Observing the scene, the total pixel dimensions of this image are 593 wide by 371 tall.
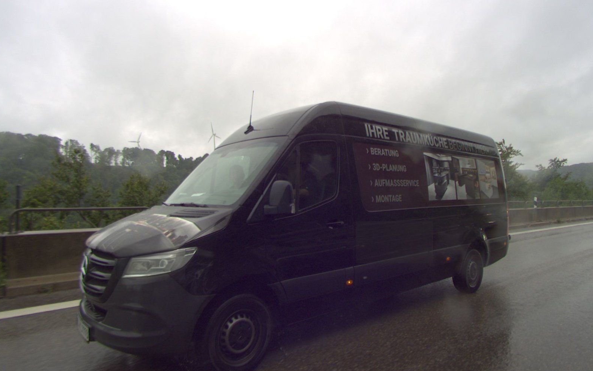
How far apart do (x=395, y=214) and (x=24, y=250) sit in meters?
5.94

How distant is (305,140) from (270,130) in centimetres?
82

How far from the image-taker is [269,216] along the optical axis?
3.46m

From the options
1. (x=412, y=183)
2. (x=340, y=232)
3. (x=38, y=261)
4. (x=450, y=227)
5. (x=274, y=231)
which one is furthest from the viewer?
(x=38, y=261)

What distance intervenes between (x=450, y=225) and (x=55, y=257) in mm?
6484

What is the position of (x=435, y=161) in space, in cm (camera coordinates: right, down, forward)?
(198, -33, 526)

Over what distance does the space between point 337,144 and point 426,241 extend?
71.5 inches

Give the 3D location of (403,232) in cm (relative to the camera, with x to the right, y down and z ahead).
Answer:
(136, 57, 464)

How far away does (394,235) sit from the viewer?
4.41 meters

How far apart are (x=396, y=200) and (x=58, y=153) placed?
12.4 m

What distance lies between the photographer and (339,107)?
4117 millimetres

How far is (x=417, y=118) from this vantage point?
507 cm

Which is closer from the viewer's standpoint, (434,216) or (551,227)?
(434,216)

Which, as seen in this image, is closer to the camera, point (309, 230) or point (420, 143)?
point (309, 230)

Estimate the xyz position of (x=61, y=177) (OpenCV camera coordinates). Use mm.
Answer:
(-8001, -255, 12792)

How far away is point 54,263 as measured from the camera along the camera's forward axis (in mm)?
6402

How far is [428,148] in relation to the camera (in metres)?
5.19

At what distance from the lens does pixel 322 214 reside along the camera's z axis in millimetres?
3627

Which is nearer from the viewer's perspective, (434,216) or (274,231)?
(274,231)

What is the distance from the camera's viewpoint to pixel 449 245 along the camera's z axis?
17.0 feet

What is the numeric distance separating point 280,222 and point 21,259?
17.0 ft

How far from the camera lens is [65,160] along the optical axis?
1260cm

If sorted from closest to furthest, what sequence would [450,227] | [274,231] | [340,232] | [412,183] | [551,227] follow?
[274,231], [340,232], [412,183], [450,227], [551,227]
